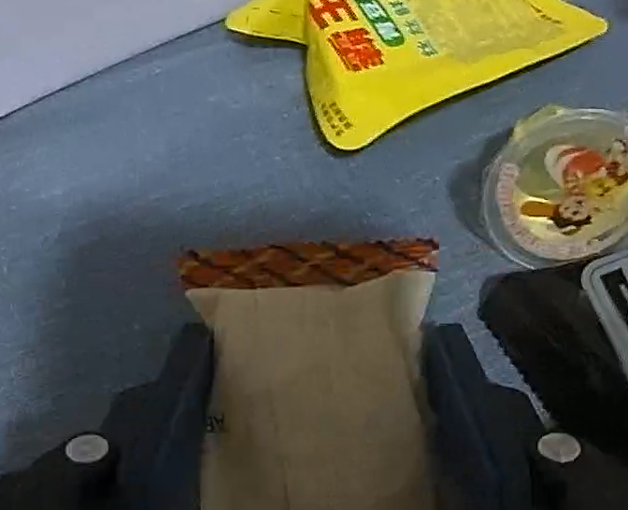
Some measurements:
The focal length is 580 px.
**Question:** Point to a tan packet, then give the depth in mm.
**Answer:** (321, 431), 109 mm

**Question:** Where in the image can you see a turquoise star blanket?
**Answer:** Not in frame.

